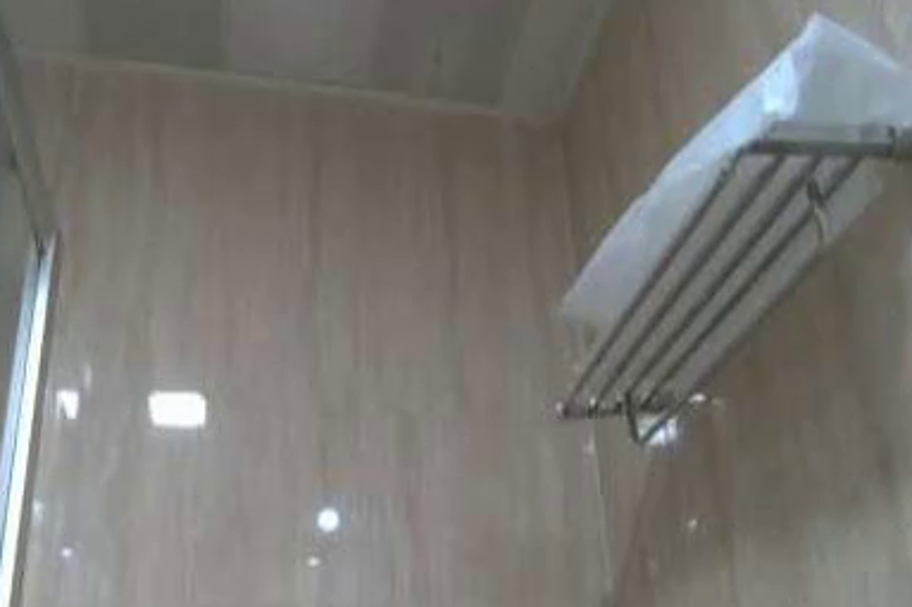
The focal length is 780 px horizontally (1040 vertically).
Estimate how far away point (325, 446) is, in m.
1.46
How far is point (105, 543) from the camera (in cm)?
134.0
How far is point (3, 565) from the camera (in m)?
1.27
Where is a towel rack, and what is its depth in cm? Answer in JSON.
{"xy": [722, 263], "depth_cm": 98.8}
